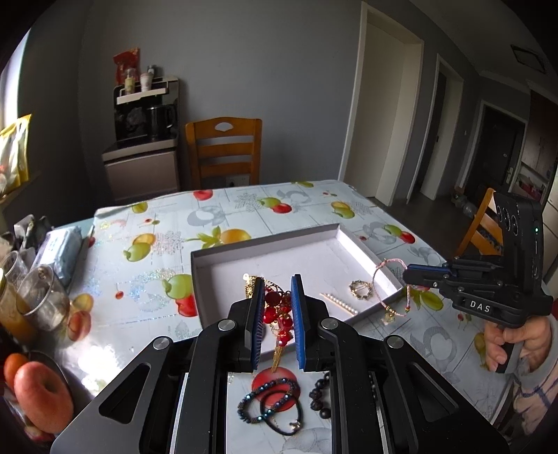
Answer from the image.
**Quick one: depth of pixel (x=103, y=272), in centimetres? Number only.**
30.2

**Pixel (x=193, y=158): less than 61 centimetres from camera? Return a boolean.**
false

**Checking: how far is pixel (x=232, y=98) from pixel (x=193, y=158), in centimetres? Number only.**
49.7

